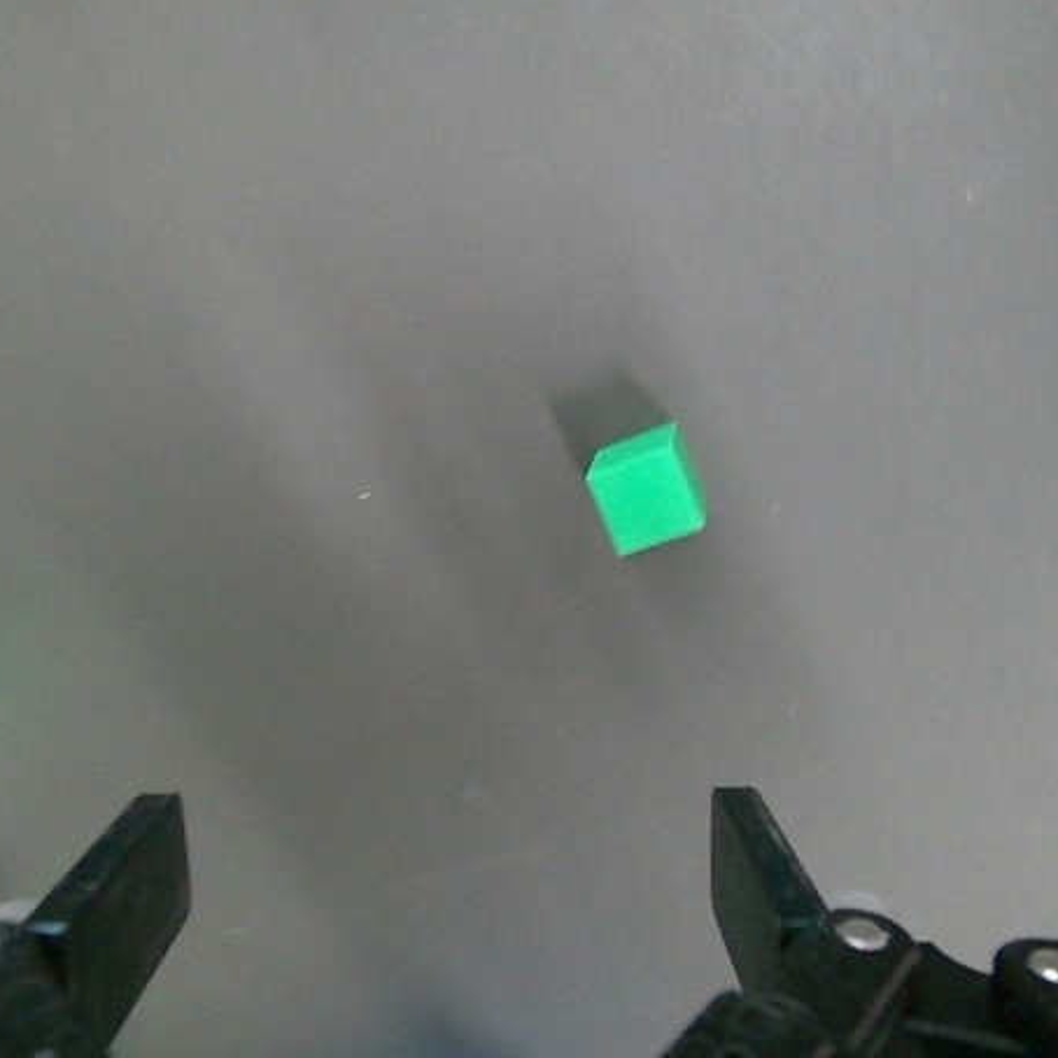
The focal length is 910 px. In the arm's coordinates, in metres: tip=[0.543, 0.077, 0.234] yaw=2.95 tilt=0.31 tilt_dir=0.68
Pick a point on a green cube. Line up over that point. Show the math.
Green cube: pixel (644, 481)
Spot straight below the gripper: (588, 499)
Error right in the picture ≈ 0.022 m
Error up in the picture ≈ 0.008 m
Picture right, in the arm's axes = (cos(yaw), sin(yaw)) = (cos(2.95), sin(2.95)) = (-0.982, 0.190)
Picture up, in the arm's axes = (-sin(yaw), cos(yaw)) = (-0.190, -0.982)
Move = error right × picture right + error up × picture up = 0.022 × (-0.982, 0.190) + 0.008 × (-0.190, -0.982) = (-0.023, -0.004) m
New position = tip + move = (0.543, 0.077) + (-0.023, -0.004) = (0.520, 0.073) m
Length of the move = √((-0.023)² + (-0.004)²) = 0.023 m
Lined up to begin with (within 0.02 m)? 0.023 ≥ 0.02, so no
